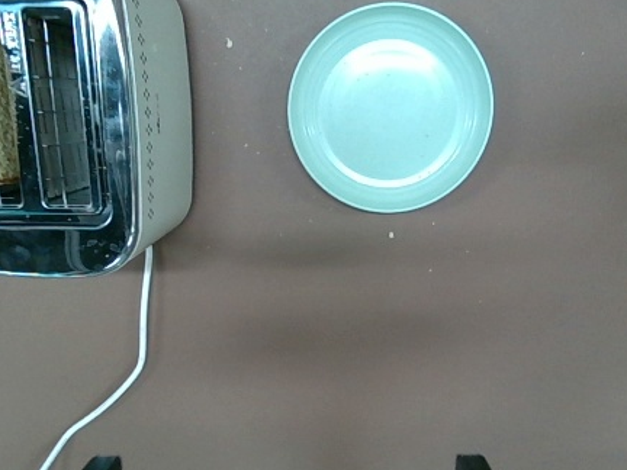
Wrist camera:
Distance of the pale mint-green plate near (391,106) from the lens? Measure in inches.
It's 22.2 in away.
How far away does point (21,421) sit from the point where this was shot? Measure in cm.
66.8 cm from the camera.
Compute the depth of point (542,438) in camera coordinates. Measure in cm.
The camera is 64.8 cm from point (542,438).
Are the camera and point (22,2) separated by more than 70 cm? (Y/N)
N.
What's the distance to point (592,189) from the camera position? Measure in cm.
Estimated at 58.1 cm.
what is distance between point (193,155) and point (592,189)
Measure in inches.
Approximately 16.5 in.
